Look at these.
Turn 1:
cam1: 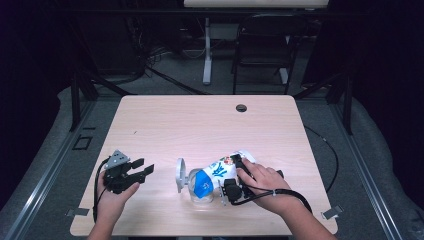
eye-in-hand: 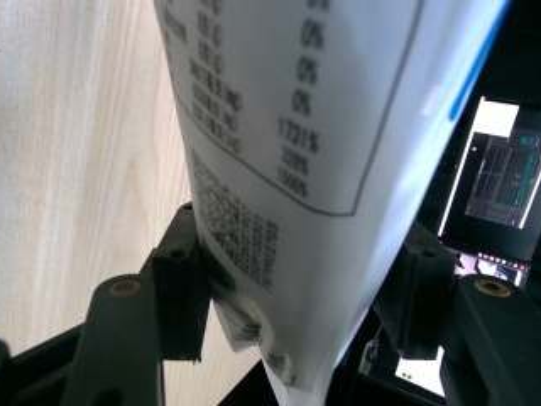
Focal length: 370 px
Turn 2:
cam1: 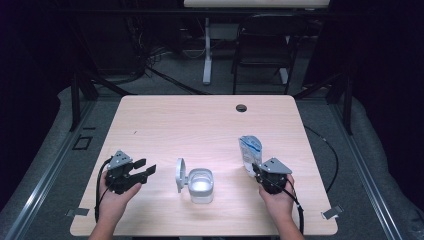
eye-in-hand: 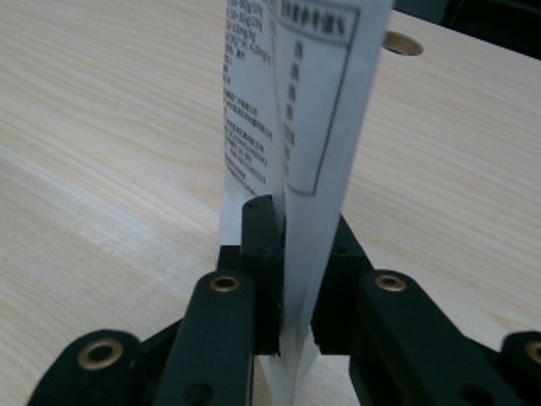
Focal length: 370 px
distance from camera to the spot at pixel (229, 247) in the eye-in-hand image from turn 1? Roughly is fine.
It's 0.07 m away.
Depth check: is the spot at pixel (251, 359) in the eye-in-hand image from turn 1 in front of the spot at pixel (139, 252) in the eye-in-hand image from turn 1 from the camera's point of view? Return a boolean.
False
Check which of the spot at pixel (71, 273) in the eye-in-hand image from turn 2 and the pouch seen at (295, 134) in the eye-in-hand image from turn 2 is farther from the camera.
The spot at pixel (71, 273) in the eye-in-hand image from turn 2 is deeper.
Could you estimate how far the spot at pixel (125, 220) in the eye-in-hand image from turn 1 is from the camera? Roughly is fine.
Somewhere near 0.22 m.
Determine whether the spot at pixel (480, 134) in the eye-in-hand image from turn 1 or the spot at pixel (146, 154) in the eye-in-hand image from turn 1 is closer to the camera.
The nearer one is the spot at pixel (146, 154) in the eye-in-hand image from turn 1.
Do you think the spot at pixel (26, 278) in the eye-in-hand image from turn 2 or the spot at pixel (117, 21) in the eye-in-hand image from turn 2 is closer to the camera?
That's the spot at pixel (26, 278) in the eye-in-hand image from turn 2.
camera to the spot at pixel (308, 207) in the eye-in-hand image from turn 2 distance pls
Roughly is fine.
It's about 0.06 m away.
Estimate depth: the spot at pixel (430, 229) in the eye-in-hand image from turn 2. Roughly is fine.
The spot at pixel (430, 229) in the eye-in-hand image from turn 2 sits about 0.20 m away.
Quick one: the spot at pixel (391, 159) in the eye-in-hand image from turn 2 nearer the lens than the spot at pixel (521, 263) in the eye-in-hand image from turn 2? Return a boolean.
False
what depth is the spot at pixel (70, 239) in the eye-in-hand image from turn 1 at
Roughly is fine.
0.19 m from the camera.
